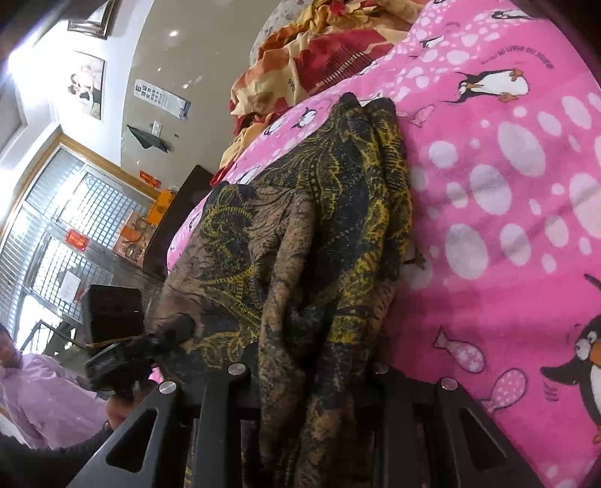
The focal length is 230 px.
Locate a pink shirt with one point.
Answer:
[41, 405]

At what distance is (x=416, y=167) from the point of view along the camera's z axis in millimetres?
101

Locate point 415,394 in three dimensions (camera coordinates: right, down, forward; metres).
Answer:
(0.039, 0.044, 0.064)

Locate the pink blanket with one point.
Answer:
(506,187)

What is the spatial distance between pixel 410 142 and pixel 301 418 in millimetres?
143

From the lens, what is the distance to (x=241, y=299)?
13.0cm

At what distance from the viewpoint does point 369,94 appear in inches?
6.65

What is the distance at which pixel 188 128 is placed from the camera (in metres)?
1.29

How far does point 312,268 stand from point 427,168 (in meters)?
0.08

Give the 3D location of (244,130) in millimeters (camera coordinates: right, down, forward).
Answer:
(-155, -361, 533)

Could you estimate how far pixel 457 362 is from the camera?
6.6 centimetres

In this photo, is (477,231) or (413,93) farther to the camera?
(413,93)

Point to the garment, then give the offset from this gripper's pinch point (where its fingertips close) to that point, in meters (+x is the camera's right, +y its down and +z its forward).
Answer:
(330, 210), offset (0.012, -0.062, -0.023)

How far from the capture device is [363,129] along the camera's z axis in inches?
3.97

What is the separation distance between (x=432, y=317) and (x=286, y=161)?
0.13 meters

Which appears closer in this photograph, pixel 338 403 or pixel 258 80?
pixel 338 403

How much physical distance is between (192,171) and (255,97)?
1.39 metres

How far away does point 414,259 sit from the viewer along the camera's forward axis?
96 mm

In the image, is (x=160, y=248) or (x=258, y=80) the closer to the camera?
(x=258, y=80)

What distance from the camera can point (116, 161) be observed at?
5.748 ft
